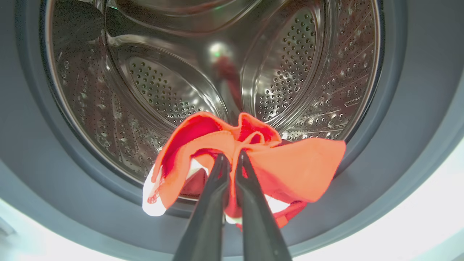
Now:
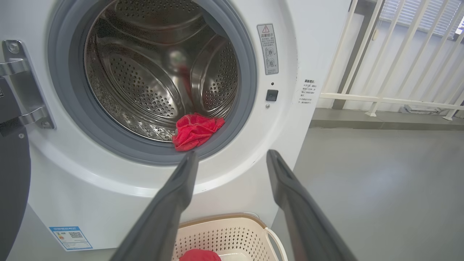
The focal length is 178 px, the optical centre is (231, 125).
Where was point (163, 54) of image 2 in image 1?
[199, 49]
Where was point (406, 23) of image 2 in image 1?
out of view
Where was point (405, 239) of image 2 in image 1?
out of view
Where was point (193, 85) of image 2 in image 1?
[244, 91]
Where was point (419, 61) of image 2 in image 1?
out of view
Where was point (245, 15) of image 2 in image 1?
out of view
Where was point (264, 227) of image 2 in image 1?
out of view
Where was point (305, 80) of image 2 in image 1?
out of view
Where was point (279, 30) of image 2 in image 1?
out of view
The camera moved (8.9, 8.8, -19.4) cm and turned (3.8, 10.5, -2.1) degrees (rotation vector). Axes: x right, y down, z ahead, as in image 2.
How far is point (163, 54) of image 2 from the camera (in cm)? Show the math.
In image 1: (199, 49)
Lens distortion: small
Corrected for the turn = (199, 49) rotated by (-3.8, -10.5, 2.1) degrees = (168, 58)
Parallax in x = 168 - 163 = 5 px, too small to triangulate
Depth ≈ 57.8 cm
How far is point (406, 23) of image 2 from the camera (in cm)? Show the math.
In image 1: out of view, so can't triangulate
Depth ≈ 112.2 cm
